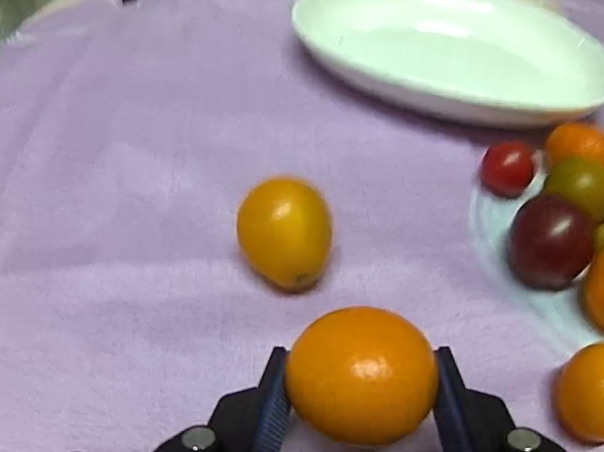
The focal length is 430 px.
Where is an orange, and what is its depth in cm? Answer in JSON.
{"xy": [361, 370], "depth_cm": 9.6}
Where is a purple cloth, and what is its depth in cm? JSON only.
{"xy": [48, 291], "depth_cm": 14.8}
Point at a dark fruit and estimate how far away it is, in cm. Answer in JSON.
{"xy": [553, 234], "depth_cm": 16.2}
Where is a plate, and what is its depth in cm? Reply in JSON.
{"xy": [466, 52], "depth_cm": 32.1}
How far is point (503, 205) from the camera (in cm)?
21.2
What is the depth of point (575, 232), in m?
0.161
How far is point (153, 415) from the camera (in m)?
0.125
